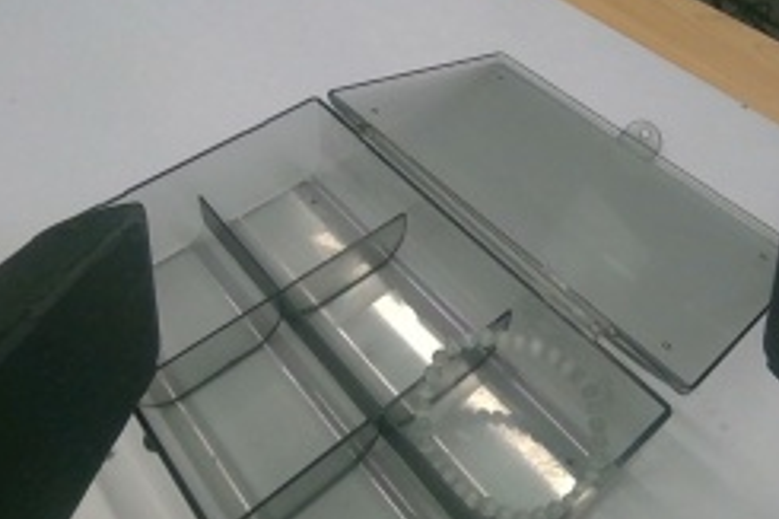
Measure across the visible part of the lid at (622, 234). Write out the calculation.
Real size ≈ 19.2 cm
Edges: (430, 71), (738, 332)
Size in pixels = √((738 - 430)² + (332 - 71)²) = 404 px
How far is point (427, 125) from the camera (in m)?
0.34
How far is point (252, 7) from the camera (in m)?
0.42
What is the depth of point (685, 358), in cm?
22.4
